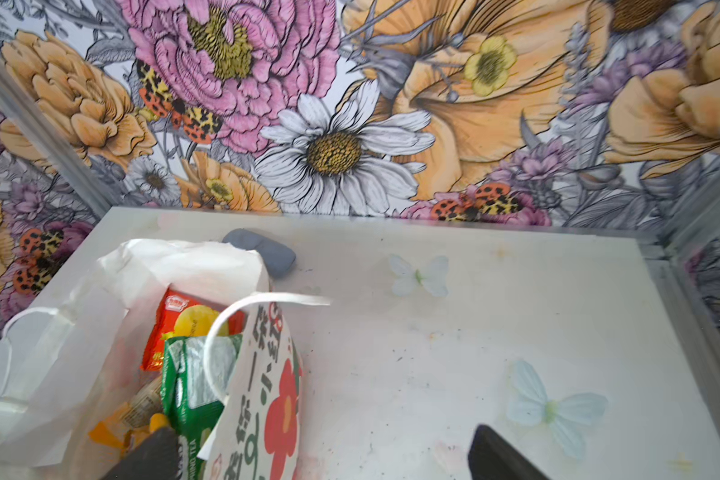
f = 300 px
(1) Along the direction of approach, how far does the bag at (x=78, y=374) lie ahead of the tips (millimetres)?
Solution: 130
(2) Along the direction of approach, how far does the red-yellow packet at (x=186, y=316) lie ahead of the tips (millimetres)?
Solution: 200
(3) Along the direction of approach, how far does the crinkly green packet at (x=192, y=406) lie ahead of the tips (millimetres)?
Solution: 116
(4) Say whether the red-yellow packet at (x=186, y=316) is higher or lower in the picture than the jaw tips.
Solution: higher
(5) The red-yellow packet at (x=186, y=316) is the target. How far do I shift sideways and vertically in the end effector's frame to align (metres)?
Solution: left by 0.136 / down by 0.094
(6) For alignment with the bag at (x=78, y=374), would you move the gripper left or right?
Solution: left
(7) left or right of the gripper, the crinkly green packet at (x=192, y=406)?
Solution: left
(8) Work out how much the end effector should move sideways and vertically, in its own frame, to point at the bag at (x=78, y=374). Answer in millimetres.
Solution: left by 200 / down by 99
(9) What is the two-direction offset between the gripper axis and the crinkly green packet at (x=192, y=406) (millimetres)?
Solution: left by 104 / down by 119
